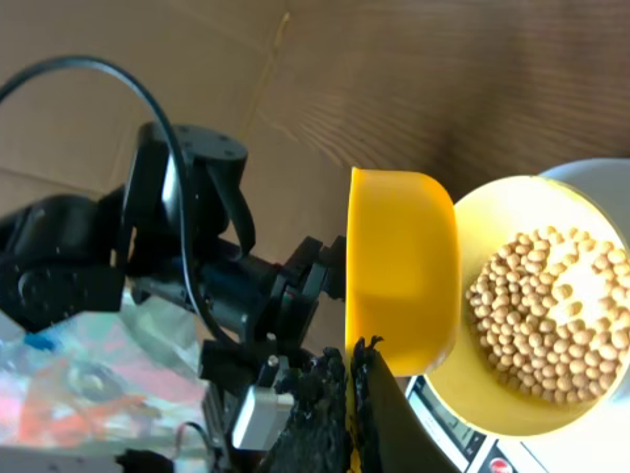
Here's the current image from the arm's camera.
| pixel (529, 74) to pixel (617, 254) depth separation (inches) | 4.8 |
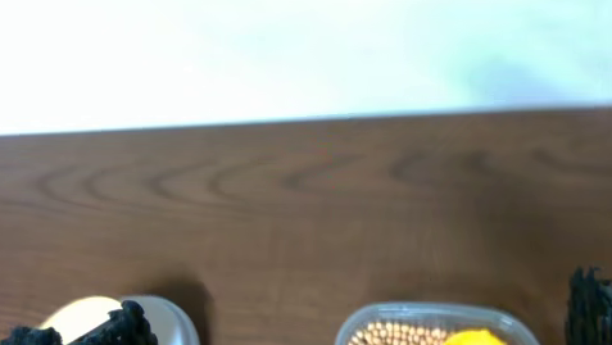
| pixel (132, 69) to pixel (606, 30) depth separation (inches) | 6.4 |
